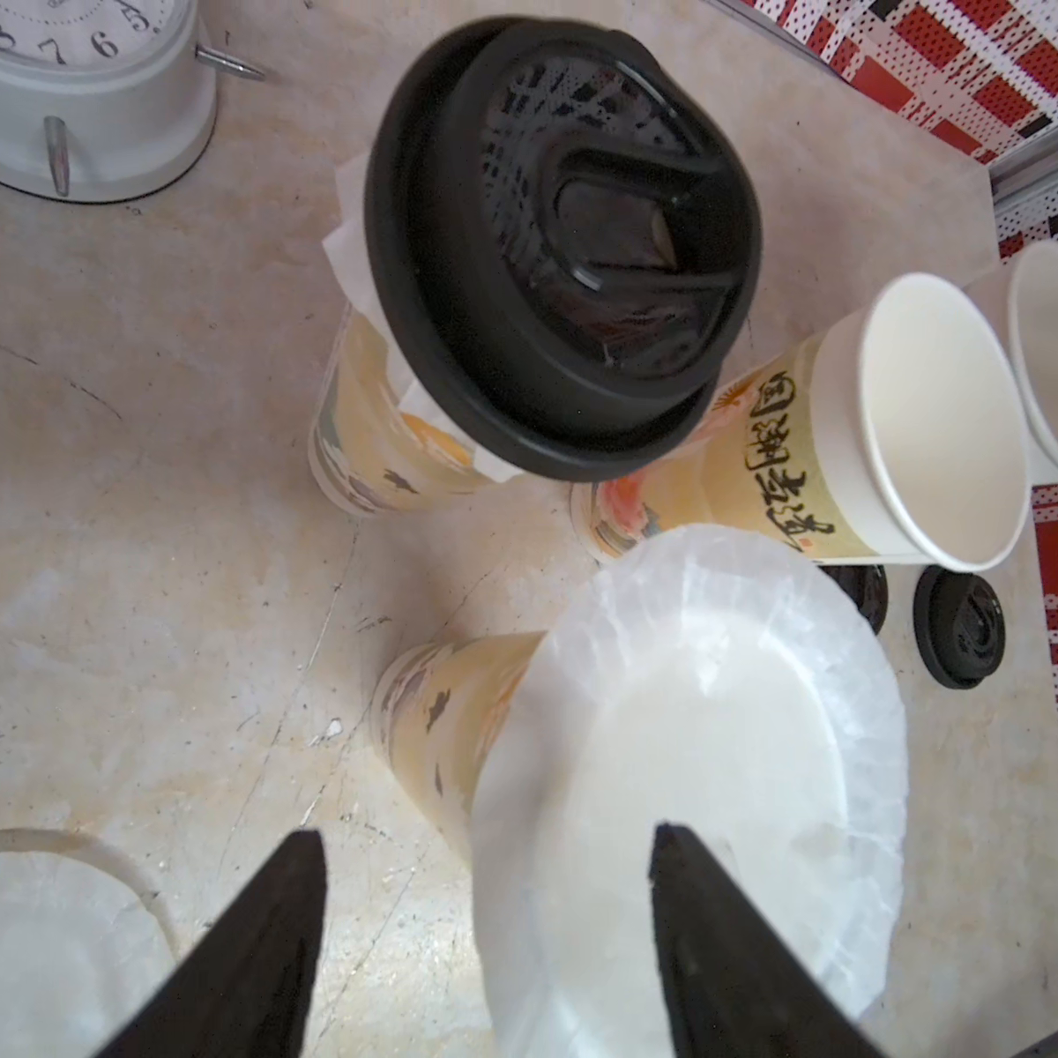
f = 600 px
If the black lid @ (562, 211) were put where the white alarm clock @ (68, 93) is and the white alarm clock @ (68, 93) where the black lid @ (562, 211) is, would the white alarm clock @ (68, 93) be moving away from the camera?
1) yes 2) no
2)
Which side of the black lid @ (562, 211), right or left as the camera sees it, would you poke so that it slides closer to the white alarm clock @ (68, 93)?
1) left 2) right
2)
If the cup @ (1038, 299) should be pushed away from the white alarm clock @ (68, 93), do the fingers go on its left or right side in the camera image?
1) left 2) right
1)
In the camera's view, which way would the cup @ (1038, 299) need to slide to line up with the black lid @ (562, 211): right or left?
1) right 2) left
2)
